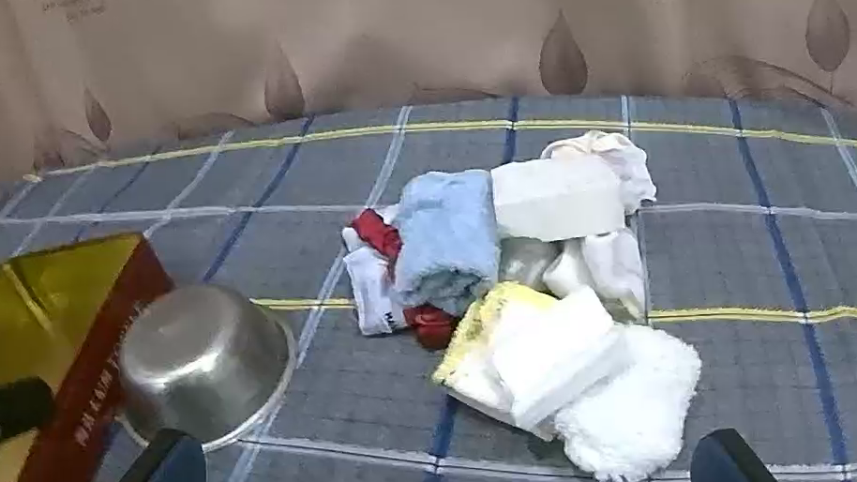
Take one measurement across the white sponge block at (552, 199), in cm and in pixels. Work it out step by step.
Actual span ≈ 6.8 cm
Opposite edges: (495, 206), (620, 191)
Apparent span = √((620 - 495)² + (206 - 191)²) = 126 px
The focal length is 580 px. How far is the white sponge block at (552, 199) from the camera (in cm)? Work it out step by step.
Depth = focal length · actual span / apparent span = 580 · 6.8 / 126 = 31.3 cm
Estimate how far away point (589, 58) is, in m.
0.492
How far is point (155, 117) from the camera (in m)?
0.608
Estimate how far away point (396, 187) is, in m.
0.473
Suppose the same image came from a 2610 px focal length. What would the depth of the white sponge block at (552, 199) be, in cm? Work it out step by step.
Depth = focal length · actual span / apparent span = 2610 · 6.8 / 126 = 140.9 cm
